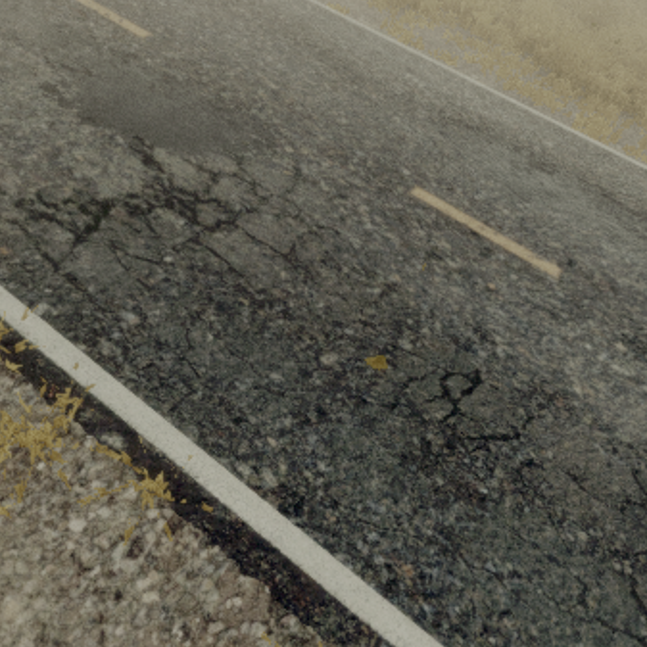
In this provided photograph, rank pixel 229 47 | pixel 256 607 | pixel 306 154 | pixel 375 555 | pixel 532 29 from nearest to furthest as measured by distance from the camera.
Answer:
1. pixel 256 607
2. pixel 375 555
3. pixel 306 154
4. pixel 229 47
5. pixel 532 29

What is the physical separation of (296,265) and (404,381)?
1.22m

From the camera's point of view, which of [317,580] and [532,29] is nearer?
[317,580]

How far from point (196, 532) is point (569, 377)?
3018 mm

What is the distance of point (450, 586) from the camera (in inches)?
136

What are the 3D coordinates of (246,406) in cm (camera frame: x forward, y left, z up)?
(382, 50, -52)

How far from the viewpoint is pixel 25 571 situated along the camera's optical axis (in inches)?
115

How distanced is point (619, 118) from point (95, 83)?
25.8 ft

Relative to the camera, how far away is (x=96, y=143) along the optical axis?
5.10 meters

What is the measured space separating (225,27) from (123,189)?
3.70 m

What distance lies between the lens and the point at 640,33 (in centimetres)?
1223

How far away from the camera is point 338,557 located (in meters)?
3.37

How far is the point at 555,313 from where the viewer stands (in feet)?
17.5

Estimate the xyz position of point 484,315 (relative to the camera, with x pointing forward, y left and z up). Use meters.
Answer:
(5.04, -1.23, 0.06)

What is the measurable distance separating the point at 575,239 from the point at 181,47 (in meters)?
4.63

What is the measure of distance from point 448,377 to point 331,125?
3.25 m

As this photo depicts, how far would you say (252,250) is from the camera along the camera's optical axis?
4758mm

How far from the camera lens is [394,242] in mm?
5350

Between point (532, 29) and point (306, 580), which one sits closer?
point (306, 580)

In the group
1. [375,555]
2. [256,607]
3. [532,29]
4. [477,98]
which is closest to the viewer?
[256,607]

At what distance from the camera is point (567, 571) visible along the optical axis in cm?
374

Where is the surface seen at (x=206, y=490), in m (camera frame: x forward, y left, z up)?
(3.40, 0.67, -0.93)
